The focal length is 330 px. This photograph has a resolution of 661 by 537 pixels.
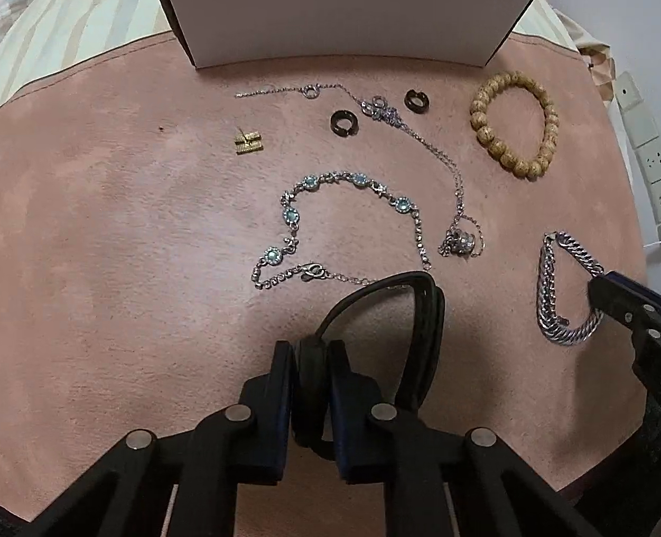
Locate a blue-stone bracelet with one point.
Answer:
[342,224]

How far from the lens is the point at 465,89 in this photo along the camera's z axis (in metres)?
0.160

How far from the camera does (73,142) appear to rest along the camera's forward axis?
13.5 cm

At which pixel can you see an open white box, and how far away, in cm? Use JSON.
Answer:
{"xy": [337, 23], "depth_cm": 13.0}

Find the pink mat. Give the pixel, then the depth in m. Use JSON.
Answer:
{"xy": [94, 250], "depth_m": 0.129}

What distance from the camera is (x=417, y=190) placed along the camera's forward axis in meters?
0.147

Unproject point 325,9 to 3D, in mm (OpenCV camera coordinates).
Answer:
(0, -124, 119)

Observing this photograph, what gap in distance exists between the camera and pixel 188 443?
69mm

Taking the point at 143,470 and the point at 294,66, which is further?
the point at 294,66

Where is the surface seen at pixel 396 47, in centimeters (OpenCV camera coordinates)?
(4.0, -12.5, 15.1)

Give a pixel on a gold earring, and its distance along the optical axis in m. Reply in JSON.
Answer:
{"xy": [248, 142], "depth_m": 0.143}

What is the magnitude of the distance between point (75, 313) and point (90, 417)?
0.054 meters

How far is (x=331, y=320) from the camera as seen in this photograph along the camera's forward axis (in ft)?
0.433

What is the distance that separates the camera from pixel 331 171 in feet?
0.474

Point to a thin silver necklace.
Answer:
[416,134]

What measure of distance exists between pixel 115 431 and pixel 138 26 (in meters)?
0.256

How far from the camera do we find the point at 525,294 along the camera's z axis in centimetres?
14.6

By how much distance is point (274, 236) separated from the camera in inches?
5.43

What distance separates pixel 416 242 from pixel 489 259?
0.040 meters

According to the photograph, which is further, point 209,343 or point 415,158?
point 415,158

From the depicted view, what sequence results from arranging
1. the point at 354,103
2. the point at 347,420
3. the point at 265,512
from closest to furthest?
the point at 347,420
the point at 265,512
the point at 354,103

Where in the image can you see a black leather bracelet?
[427,324]

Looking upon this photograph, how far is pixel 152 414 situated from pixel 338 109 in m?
0.173
